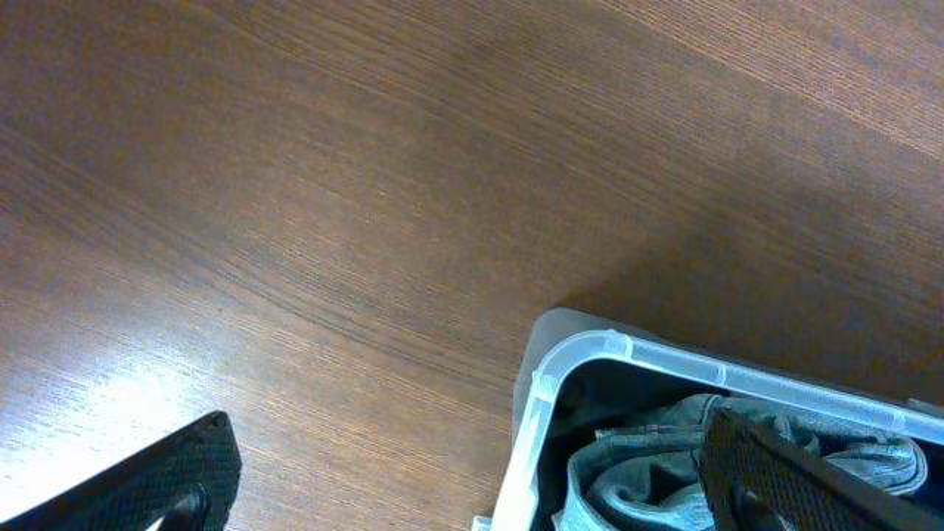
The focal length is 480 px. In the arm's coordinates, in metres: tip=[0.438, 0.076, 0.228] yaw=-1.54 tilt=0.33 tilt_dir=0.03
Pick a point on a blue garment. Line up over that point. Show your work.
Blue garment: at (879, 457)
Spot straight below the gripper: (472, 272)
Offset right in the image: about 0.172 m
Offset up in the image: about -0.057 m
Image right, in the arm's axes = (cos(yaw), sin(yaw)) = (cos(-1.54), sin(-1.54)) = (0.031, -1.000)
Image up, in the arm's axes = (-sin(yaw), cos(yaw)) = (1.000, 0.031)
Move = offset right * image right + offset up * image up = 0.172 * (0.031, -1.000) + (-0.057) * (1.000, 0.031) = (-0.052, -0.174) m
New position = tip + move = (0.438, 0.076) + (-0.052, -0.174) = (0.386, -0.098) m
Distance to move = sqrt((-0.052)^2 + (-0.174)^2) = 0.182 m
Lined up before moving (within 0.02 m)? 0.182 >= 0.02, so no
